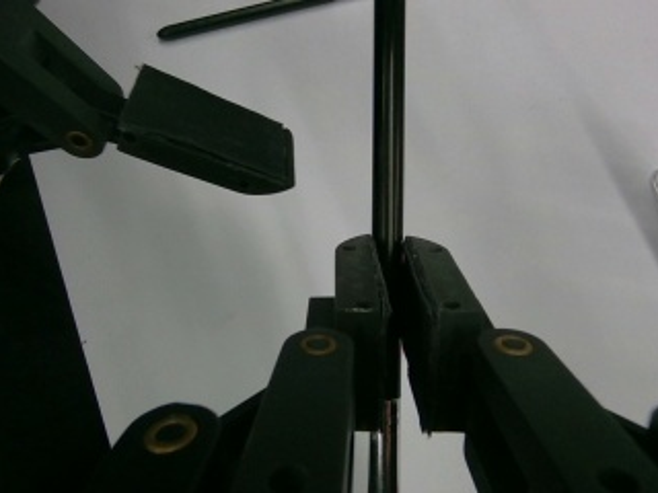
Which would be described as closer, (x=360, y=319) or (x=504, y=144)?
(x=360, y=319)

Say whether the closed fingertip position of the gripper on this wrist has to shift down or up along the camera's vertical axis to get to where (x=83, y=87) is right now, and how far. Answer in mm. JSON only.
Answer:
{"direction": "up", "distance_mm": 41}

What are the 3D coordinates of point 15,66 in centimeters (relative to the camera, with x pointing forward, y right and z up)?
(8.6, -5.9, 3.4)

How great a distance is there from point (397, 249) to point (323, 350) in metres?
0.029

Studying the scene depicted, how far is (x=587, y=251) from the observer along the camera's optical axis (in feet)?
0.734

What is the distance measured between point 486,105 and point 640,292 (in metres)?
0.126

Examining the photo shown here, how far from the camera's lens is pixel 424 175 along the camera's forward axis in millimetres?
234

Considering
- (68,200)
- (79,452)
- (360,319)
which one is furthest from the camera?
(68,200)

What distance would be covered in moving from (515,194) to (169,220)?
0.180 metres

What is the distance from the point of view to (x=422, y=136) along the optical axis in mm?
239

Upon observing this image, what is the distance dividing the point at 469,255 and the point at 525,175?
54 millimetres

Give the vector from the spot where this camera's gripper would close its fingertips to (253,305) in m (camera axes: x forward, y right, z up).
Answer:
(0.112, -0.051, -0.021)

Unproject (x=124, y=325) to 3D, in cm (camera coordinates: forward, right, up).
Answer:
(22.2, -10.0, -3.9)

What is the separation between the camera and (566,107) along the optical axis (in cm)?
23.9

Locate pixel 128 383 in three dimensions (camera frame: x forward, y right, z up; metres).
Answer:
(0.217, -0.096, -0.066)

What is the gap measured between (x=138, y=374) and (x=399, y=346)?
16.9cm

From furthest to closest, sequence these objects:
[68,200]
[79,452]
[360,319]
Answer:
[68,200] → [79,452] → [360,319]

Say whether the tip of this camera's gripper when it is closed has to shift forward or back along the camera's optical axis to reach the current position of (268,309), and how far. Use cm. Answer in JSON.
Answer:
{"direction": "forward", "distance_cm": 11.1}

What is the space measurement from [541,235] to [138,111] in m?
0.199

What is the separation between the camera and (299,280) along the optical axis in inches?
8.87

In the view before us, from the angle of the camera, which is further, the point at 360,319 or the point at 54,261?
the point at 54,261

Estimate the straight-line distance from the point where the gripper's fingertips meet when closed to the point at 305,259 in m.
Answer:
0.118

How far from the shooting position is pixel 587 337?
8.48 inches

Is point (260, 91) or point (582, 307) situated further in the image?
point (260, 91)

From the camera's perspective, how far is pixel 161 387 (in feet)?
0.710

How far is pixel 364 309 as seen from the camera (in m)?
0.074

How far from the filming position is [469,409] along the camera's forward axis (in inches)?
2.91
